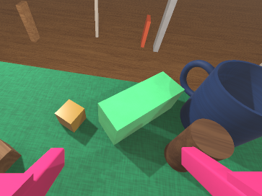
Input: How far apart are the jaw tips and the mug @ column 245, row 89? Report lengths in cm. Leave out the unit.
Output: 20.0
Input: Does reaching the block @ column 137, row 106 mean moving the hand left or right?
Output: right
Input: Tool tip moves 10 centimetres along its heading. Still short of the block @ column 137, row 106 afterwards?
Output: no
